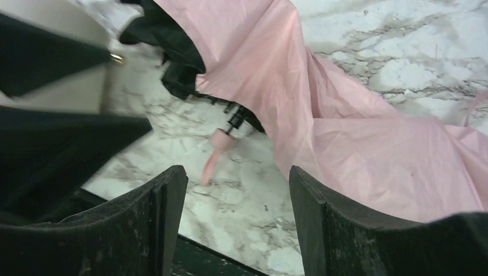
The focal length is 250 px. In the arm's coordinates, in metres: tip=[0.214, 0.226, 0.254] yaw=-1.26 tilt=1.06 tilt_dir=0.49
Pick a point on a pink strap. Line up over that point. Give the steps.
Pink strap: pixel (476, 99)
Spot straight below the gripper: (291, 176)
Error right in the picture ≈ 0.238 m
Error up in the picture ≈ 0.095 m
Picture right, in the arm's axes = (cos(yaw), sin(yaw)) = (cos(-1.26), sin(-1.26)) = (0.306, -0.952)
Picture up, in the arm's axes = (-sin(yaw), cos(yaw)) = (0.952, 0.306)
Move = error right × picture right + error up × picture up = 0.238 × (0.306, -0.952) + 0.095 × (0.952, 0.306) = (0.163, -0.198) m
New position = tip + move = (0.214, 0.226) + (0.163, -0.198) = (0.377, 0.028) m
Distance to move = √(0.163² + (-0.198)²) = 0.256 m
Lined up before the move (within 0.02 m)? 0.256 ≥ 0.02, so no
